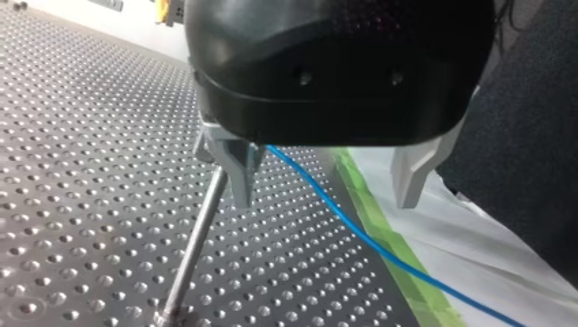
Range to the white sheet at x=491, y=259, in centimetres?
Close to 52.9cm.
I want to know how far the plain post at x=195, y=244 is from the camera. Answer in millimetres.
215mm or so.
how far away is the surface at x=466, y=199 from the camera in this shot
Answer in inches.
Estimated at 32.1in.
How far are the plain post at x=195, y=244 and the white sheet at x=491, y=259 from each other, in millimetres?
About 442mm.
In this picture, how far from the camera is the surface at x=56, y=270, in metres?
Its depth is about 0.238m.
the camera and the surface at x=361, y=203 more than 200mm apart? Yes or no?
Yes.
